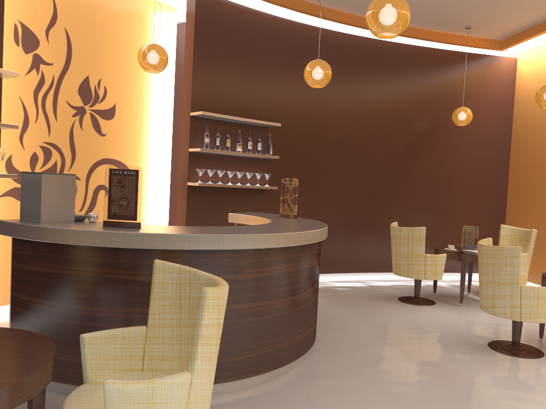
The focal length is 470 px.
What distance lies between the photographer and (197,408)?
1.94m

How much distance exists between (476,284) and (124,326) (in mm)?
6311

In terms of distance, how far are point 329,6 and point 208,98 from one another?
89.9 inches

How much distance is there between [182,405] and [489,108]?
7.72 metres

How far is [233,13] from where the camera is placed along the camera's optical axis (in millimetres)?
6212

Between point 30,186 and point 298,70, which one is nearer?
point 30,186

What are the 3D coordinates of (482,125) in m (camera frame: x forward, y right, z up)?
(7.97, 3.53, 1.33)

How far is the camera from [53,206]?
3214 mm

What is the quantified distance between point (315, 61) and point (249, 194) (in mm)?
2265

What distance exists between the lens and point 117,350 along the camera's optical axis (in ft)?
7.72

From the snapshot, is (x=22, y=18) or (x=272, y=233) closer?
(x=272, y=233)

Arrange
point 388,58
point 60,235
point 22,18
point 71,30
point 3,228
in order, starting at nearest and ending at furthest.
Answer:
point 60,235 < point 3,228 < point 22,18 < point 71,30 < point 388,58

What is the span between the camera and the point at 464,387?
139 inches

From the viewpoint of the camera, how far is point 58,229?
2962 mm

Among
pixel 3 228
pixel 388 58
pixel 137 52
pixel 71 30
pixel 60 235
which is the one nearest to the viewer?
pixel 60 235

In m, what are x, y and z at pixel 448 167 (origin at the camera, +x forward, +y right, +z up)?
(7.89, 2.92, 0.62)

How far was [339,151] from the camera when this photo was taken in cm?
728

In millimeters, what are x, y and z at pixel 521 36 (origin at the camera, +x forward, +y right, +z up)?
(7300, 3840, 2597)

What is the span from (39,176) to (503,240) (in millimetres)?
6406

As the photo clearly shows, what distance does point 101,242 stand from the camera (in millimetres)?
2915

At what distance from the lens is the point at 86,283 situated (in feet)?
9.81

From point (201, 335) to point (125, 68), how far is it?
4.94 metres
